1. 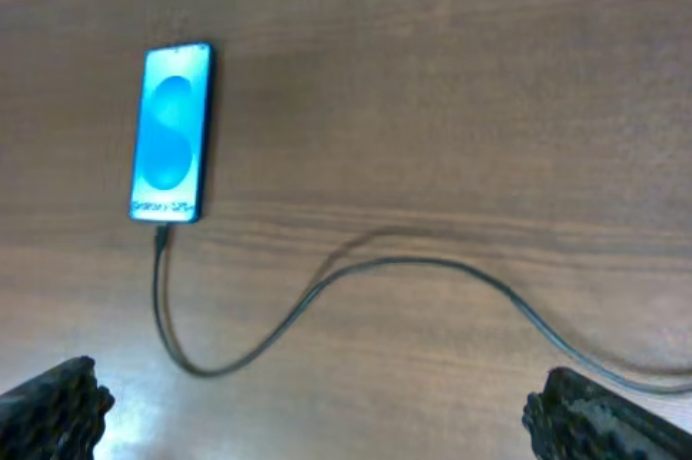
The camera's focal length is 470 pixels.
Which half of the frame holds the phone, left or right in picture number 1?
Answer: Left.
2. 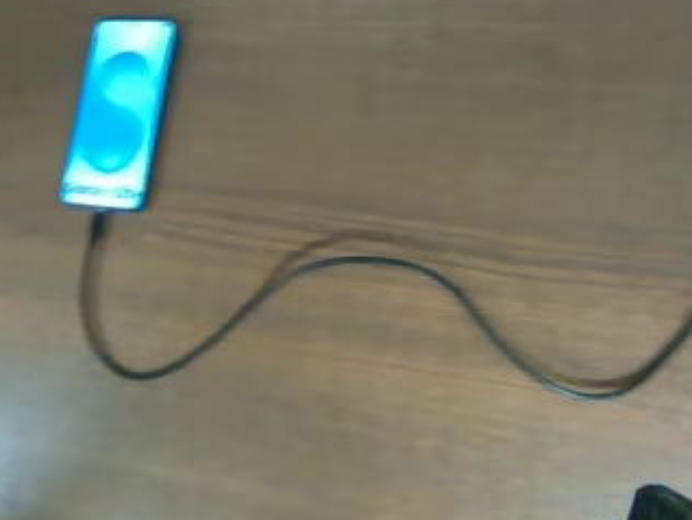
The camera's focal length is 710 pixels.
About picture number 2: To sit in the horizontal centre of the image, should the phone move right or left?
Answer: Right.
